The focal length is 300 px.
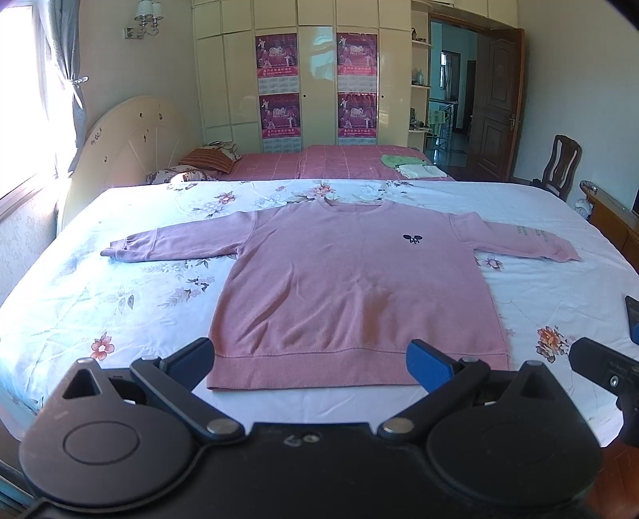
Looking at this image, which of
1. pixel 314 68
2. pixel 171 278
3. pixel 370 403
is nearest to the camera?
pixel 370 403

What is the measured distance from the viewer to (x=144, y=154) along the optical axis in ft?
5.273

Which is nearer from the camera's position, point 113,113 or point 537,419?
point 537,419

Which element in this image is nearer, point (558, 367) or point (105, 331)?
point (558, 367)

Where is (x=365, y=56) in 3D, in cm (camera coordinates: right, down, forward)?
(51.2, -208.0, 230.0)

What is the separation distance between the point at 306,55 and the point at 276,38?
0.337 metres

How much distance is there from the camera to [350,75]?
242.8 centimetres

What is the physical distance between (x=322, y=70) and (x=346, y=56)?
0.917ft

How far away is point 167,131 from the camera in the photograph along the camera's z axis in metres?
1.888

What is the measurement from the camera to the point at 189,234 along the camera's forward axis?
2.356 ft

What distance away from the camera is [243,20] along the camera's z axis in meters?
2.014

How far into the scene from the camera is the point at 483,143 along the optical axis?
3069mm

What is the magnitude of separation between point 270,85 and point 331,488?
3.083 metres

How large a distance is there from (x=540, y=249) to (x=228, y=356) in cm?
76.5

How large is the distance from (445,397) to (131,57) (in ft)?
7.389

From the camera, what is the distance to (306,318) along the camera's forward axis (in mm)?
476

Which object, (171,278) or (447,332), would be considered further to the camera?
(171,278)

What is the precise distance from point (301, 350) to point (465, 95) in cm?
570.3

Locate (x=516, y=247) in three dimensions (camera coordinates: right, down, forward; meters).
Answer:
(0.515, -0.059, 0.619)

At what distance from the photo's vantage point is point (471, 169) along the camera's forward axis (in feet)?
11.305

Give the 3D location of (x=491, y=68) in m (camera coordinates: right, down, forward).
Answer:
(2.150, -2.440, 2.461)

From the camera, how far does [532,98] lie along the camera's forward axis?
82.24 inches

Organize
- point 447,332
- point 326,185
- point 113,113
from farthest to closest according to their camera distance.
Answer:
1. point 113,113
2. point 326,185
3. point 447,332
